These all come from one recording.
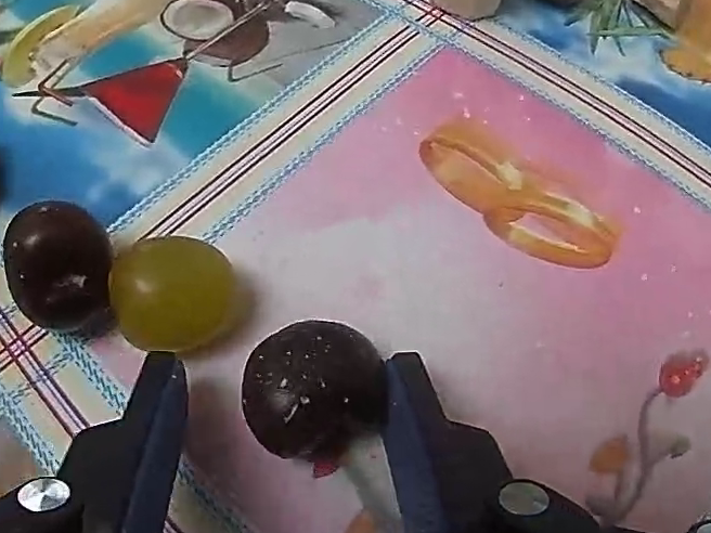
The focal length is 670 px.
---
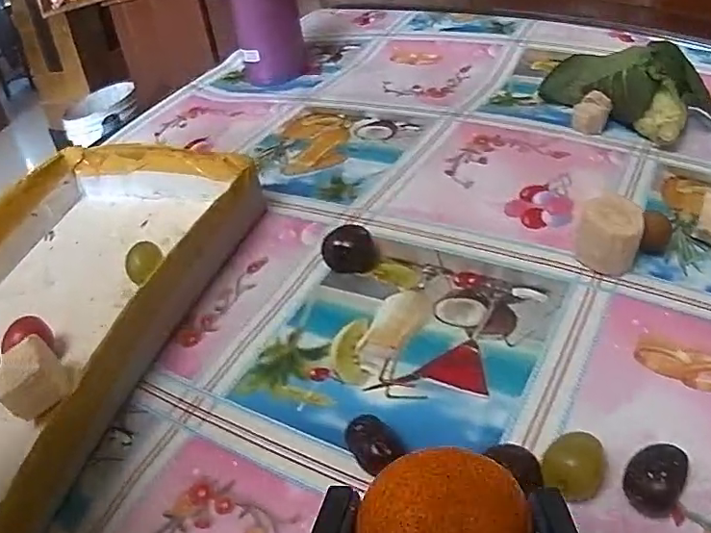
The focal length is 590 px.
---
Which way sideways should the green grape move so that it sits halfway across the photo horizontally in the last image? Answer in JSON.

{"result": "left"}

